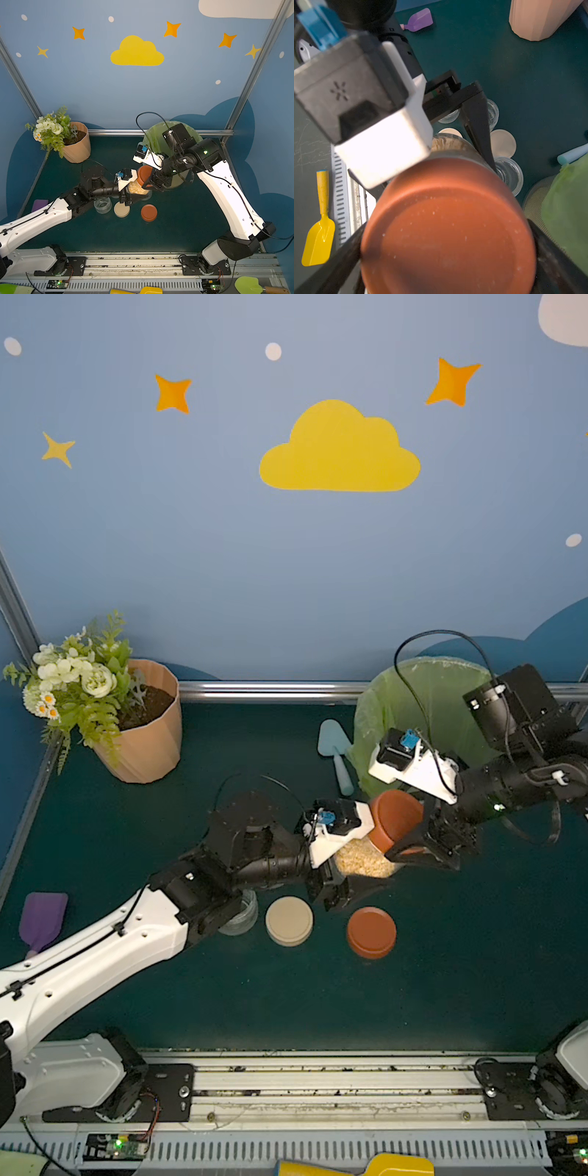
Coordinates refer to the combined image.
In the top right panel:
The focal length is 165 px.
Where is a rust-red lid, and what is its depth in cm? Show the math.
Pixel: (448, 229)
Endpoints: (366, 225), (528, 225)
Apparent size = 528 − 366 = 162 px
Physical size ≈ 7.0 cm
Distance = focal length × physical size ÷ apparent size = 165 × 7.0 ÷ 162 = 7.1 cm
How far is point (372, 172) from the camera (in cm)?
6.1
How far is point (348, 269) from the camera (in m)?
0.075
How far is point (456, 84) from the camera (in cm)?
13.9
